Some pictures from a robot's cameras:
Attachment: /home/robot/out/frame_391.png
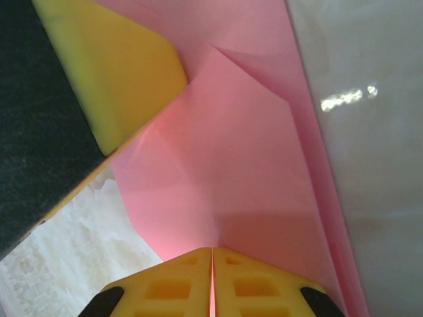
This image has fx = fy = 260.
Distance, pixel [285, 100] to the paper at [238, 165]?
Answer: 2.4 cm
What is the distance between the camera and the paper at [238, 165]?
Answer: 7.9 cm
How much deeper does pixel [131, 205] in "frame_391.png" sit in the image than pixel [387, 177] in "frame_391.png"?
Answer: 6.3 cm
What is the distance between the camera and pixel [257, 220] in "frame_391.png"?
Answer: 8.0 cm
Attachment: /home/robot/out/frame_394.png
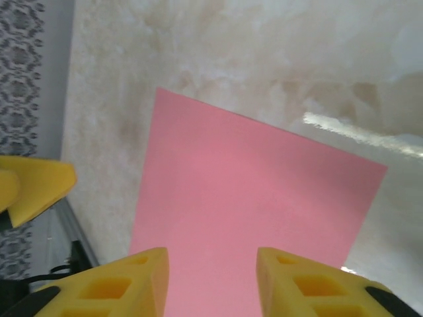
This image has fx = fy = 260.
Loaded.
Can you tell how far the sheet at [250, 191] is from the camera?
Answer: 15.5 cm
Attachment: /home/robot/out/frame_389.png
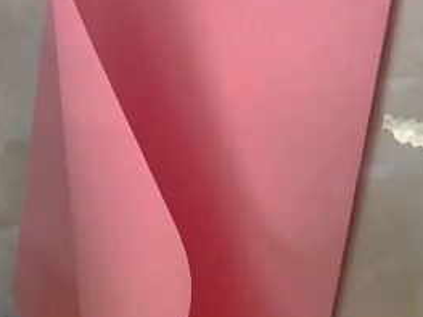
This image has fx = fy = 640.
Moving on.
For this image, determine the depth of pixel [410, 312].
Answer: 8.6 cm
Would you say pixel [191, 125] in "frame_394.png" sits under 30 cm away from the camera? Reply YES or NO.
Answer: YES
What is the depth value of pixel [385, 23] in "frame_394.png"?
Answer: 10.3 cm
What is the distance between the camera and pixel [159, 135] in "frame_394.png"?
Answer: 23.3 cm
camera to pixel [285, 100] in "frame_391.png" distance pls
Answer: 6.5 cm
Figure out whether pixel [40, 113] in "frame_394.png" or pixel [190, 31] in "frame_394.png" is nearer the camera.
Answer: pixel [190, 31] in "frame_394.png"
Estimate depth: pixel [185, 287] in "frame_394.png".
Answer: 20.4 cm
